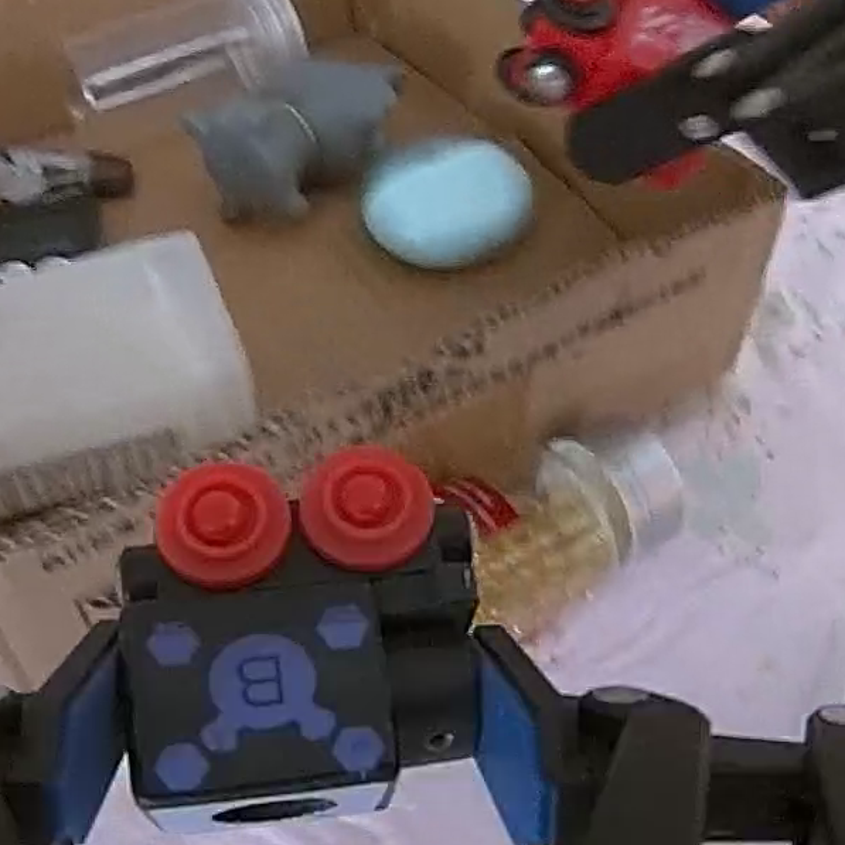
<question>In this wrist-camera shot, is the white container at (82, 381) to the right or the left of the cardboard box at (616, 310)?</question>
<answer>left</answer>
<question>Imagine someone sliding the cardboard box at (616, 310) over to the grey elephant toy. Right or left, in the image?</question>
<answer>left</answer>
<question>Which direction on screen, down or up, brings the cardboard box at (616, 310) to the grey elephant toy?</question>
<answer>up</answer>
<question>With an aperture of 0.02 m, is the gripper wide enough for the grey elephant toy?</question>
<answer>nope</answer>
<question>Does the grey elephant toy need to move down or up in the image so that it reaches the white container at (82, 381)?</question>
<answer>down</answer>
